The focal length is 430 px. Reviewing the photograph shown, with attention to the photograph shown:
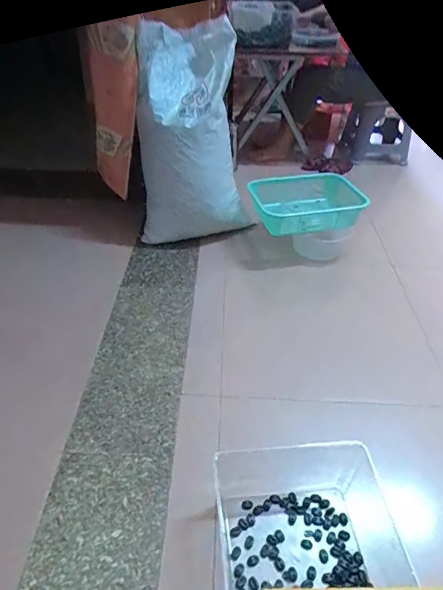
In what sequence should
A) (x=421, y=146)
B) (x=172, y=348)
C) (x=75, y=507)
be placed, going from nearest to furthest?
(x=75, y=507) → (x=172, y=348) → (x=421, y=146)

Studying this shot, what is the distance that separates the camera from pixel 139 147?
181.2cm

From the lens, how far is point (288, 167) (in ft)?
9.322

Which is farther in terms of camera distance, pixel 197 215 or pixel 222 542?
pixel 197 215

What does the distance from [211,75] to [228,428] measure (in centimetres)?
132.0

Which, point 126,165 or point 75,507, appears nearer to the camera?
point 75,507

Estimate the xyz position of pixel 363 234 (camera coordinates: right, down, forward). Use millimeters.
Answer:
(570, -242, 1740)

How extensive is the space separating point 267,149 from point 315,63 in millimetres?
551

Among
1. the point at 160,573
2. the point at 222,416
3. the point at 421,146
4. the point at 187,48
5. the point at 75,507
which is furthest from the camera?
the point at 421,146

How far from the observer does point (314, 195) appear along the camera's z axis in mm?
1810

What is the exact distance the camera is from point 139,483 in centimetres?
93.9

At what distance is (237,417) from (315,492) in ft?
0.770

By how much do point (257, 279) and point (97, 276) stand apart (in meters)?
0.570

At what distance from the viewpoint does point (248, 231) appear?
1.762 m

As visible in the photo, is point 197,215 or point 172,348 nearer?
point 172,348

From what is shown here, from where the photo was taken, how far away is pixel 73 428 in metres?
1.043

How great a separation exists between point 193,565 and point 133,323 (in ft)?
2.399

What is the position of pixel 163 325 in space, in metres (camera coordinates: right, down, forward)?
(-0.182, 0.097, 1.363)

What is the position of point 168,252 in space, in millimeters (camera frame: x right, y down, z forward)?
(-210, -170, 1714)

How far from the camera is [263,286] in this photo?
1558 mm

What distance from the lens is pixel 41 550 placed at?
0.823m

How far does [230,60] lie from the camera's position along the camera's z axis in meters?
1.669

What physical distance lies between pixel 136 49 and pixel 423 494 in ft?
5.519
